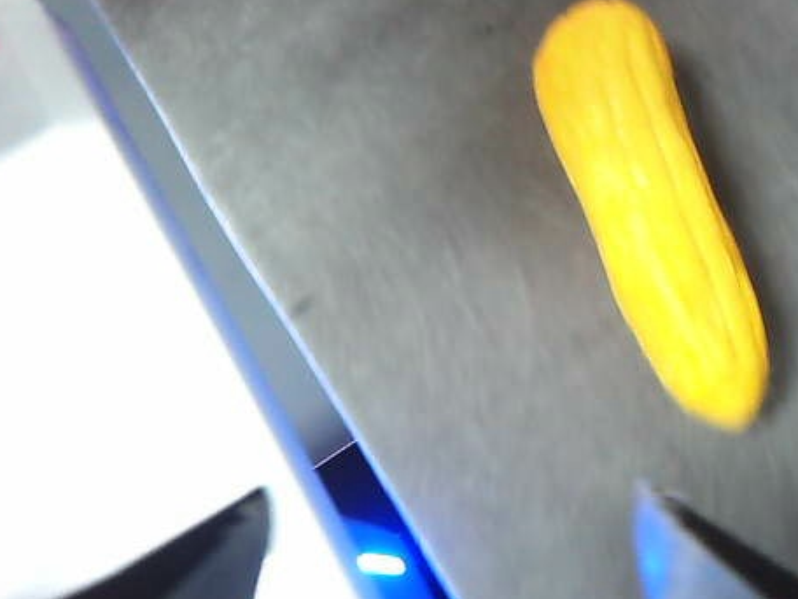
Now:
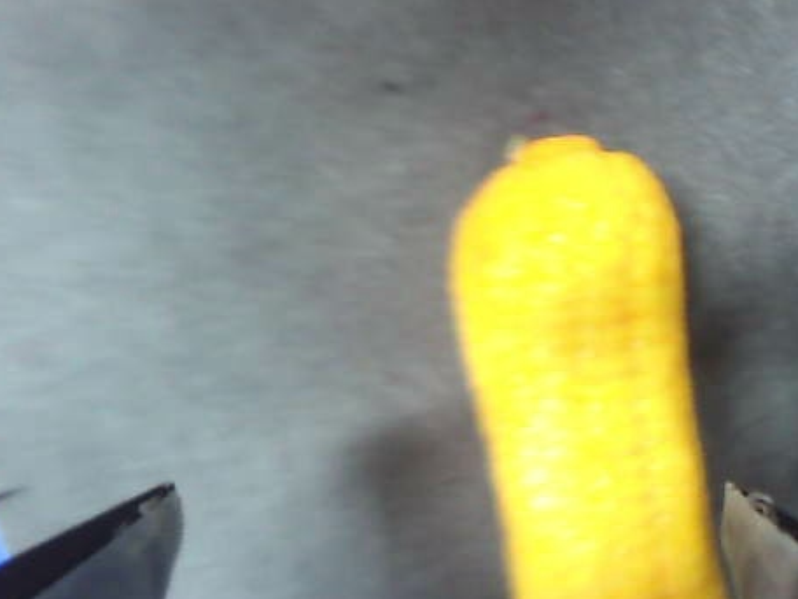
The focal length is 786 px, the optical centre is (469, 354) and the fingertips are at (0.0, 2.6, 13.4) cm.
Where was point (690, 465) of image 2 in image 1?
[700, 178]
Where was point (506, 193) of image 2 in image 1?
[556, 39]
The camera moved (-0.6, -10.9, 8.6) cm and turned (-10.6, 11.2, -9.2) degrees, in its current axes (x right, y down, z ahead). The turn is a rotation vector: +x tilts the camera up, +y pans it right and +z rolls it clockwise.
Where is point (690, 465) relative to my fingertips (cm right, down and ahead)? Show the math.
In image 1: (700, 178)
Lens distortion: small
With the camera's turn undone = (700, 178) rotated by (10.6, -11.2, 9.2) degrees = (586, 57)
Parallax in y = 57 - 465 = -408 px
Pixels from centre = 57 - 354 = -297 px
Depth = (focal length * move down - pixels from centre * move ahead) / parallax = (786 * (-10.9) - (-297) * 8.6) / (-408) = (-8567.4 - (-2554.2)) / (-408) = -6013.2 / (-408) = 14.7 cm
Right of the camera = (x - centre x) * depth / focal length = (690 - 469) * 14.7 / 786 = 4.1 cm
Down from the camera = (y - centre y) * depth / focal length = (465 - 354) * 14.7 / 786 = 2.1 cm
Offset = (right, down, depth) - fingertips = (4.1, 2.1, 14.7) - (0.0, 2.6, 13.4) = (4.1, -0.5, 1.3) cm
If I closed now, would that point be between the fingertips? no
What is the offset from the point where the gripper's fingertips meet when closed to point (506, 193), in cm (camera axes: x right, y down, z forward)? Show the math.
In image 1: (556, 39)
Lens distortion: small
With the camera's turn undone = (556, 39) rotated by (10.6, -11.2, 9.2) degrees = (469, -134)
Parallax in y = -134 - 193 = -327 px
Pixels from centre = -134 - 354 = -488 px
Depth = (focal length * move down - pixels from centre * move ahead) / parallax = (786 * (-10.9) - (-488) * 8.6) / (-327) = (-8567.4 - (-4196.8)) / (-327) = -4370.6 / (-327) = 13.4 cm
Right of the camera = (x - centre x) * depth / focal length = (506 - 469) * 13.4 / 786 = 0.6 cm
Down from the camera = (y - centre y) * depth / focal length = (193 - 354) * 13.4 / 786 = -2.7 cm
Offset = (right, down, depth) - fingertips = (0.6, -2.7, 13.4) - (0.0, 2.6, 13.4) = (0.6, -5.3, 0.0) cm
If I closed now, would that point be between the fingertips? no
